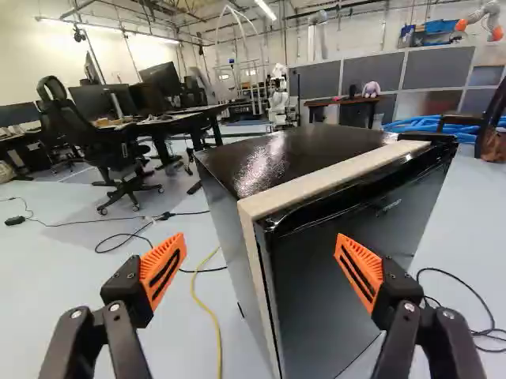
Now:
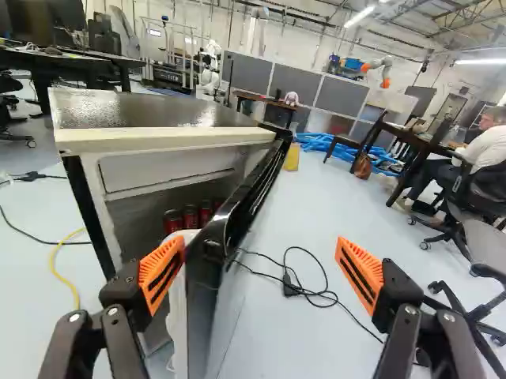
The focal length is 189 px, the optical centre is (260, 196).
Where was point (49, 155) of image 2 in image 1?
[174, 196]
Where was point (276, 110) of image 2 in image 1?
[353, 107]
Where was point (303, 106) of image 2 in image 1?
[386, 93]
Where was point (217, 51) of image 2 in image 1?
[283, 72]
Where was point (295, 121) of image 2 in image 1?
[379, 113]
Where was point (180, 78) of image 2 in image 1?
[250, 107]
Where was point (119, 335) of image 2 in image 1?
on the gripper
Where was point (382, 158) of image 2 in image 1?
out of view
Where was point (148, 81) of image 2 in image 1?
[225, 119]
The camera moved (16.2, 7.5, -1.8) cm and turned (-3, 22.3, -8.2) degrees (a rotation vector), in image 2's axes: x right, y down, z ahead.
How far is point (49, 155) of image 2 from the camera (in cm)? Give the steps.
Match in image 1: (174, 196)
Lens distortion: too large to triangulate
Depth: about 161.9 cm
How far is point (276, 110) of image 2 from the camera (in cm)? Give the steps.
Match in image 1: (353, 107)
Lens distortion: small
Corrected for the turn = (353, 107) rotated by (3, -22.3, 8.2) degrees = (285, 114)
Parallax in x = 285 - 276 = 9 px, too small to triangulate
Depth: about 328.3 cm
